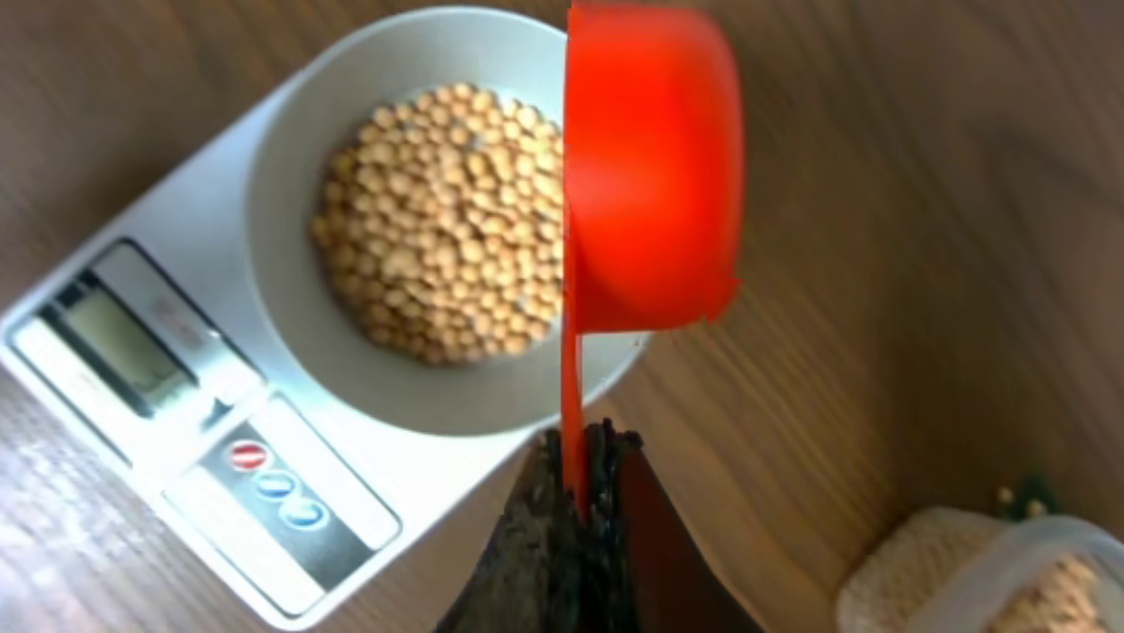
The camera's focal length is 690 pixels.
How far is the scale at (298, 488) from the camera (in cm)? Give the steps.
Real span ≈ 15.3 cm
Edges: (133, 202), (414, 540)
Span in the image = √((414 − 133)² + (540 − 202)²) = 440 px
Distance = focal length × real span / span in the image = 690 × 15.3 / 440 = 24.0 cm
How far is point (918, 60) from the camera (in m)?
0.31
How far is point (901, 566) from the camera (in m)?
0.28
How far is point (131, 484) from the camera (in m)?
0.24
